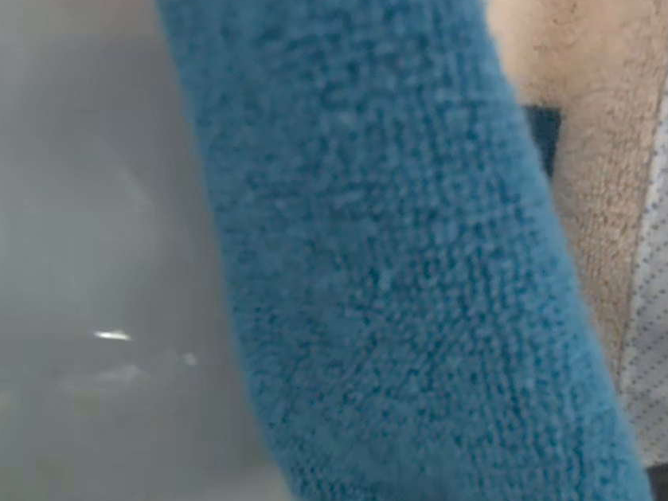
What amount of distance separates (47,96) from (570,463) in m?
0.08

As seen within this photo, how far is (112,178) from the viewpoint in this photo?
94mm

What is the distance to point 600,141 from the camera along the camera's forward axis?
10.6 centimetres

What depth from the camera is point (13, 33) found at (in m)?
0.09

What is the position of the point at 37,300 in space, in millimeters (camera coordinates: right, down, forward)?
(-40, 7, 90)

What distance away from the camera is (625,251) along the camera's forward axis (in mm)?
101

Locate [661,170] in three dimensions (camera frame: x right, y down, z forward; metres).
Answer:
(0.064, -0.015, 0.095)

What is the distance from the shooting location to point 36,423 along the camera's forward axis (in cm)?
9.1

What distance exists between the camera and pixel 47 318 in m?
0.09

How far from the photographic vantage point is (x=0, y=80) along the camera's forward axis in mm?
84

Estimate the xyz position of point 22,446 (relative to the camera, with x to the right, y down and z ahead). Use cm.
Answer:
(-4.4, 2.7, 9.0)

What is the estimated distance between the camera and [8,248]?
8.7 centimetres

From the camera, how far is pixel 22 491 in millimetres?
91
